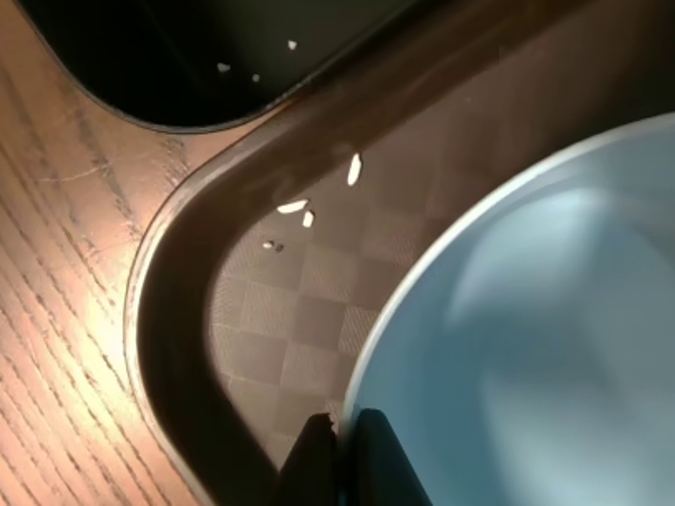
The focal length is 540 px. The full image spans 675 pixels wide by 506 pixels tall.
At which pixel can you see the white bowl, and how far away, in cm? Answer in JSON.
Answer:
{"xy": [587, 347], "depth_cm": 12.6}

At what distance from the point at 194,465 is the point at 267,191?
0.069 metres

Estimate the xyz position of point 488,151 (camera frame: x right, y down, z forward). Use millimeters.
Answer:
(34, -23, 122)

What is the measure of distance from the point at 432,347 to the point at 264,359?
4.2 cm

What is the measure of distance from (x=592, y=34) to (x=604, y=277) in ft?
0.175

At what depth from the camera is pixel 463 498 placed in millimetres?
123

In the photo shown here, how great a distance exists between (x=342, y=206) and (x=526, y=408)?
0.065 meters

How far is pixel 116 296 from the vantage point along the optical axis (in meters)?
0.137

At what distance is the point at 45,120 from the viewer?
0.131 metres

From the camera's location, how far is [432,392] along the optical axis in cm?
12.3

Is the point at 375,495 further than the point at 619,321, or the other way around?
the point at 619,321

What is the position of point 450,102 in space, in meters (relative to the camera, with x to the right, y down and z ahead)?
(0.025, -0.034, 0.121)

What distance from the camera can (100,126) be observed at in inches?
5.11

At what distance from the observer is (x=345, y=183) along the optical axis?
0.126m

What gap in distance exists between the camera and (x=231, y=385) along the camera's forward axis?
0.447 feet

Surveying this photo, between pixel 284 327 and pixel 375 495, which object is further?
pixel 284 327

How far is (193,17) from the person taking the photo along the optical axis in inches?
4.84
